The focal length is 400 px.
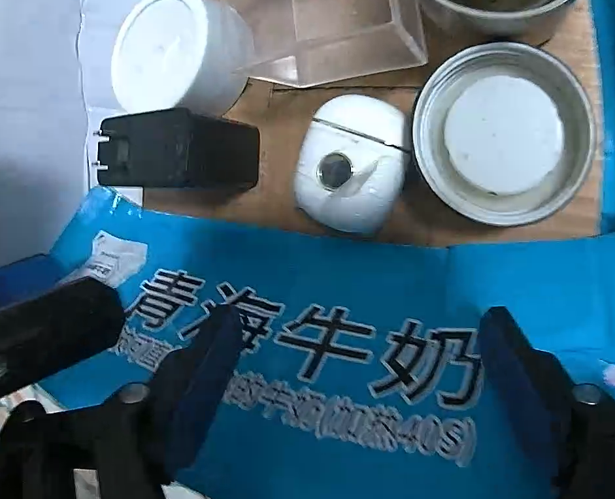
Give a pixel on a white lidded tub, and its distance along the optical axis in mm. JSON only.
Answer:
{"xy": [166, 54], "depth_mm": 154}

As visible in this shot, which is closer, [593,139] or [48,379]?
[593,139]

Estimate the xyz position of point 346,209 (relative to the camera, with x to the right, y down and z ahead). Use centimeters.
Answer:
(1.5, -1.5, 15.0)

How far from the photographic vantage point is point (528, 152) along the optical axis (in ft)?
0.373

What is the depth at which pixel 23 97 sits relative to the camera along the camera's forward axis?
164mm

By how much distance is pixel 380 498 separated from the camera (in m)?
0.089

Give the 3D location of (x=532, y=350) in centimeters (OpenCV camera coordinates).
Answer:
(5.5, 2.7, 8.7)

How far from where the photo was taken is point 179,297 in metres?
0.167

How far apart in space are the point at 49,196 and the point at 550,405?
23.9 centimetres

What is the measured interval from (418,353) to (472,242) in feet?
0.179

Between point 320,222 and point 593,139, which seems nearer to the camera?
point 593,139

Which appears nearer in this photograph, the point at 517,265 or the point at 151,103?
the point at 517,265

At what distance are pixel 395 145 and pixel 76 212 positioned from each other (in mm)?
182

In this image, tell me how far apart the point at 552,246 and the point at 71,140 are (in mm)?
245

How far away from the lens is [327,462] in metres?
0.100

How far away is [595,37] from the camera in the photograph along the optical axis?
115 millimetres

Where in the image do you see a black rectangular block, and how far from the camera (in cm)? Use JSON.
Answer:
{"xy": [180, 149], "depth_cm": 14.1}

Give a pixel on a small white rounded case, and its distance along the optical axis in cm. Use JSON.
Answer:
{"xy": [353, 172], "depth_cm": 14.5}

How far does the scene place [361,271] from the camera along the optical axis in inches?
6.30

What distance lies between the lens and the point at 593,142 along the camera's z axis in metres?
0.101
